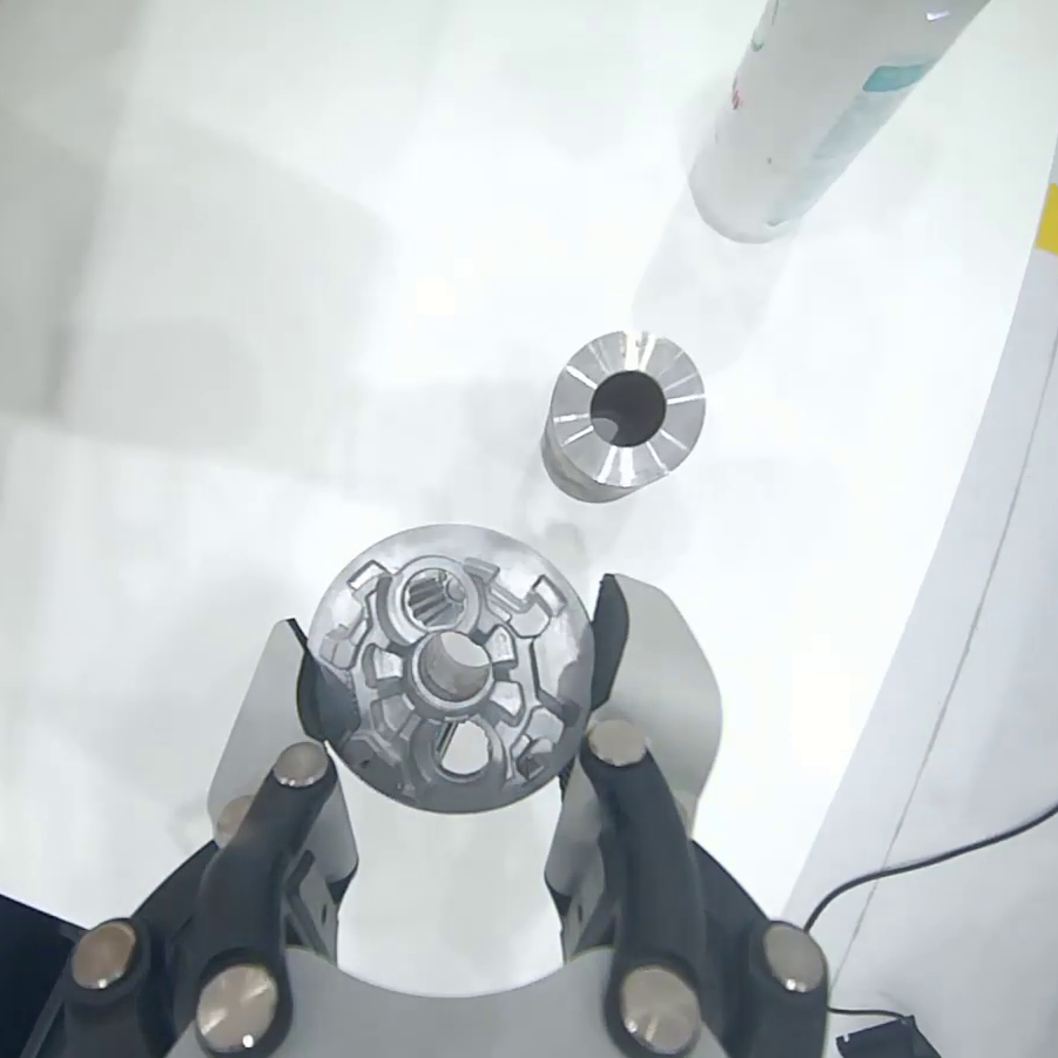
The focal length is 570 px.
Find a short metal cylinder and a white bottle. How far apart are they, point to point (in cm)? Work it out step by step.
Short metal cylinder: pixel (626, 415), depth ≈ 14.3 cm
White bottle: pixel (833, 95), depth ≈ 11.0 cm
Offset across the image ≈ 7.2 cm
Depth offset = 14.3 − 11.0 = 3.3 cm
Total distance = √(offset across the image² + depth offset²) = √(7.2² + 3.3²) = 7.9 cm
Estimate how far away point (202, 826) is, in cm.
21.8
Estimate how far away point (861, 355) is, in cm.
17.2
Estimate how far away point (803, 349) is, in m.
0.173
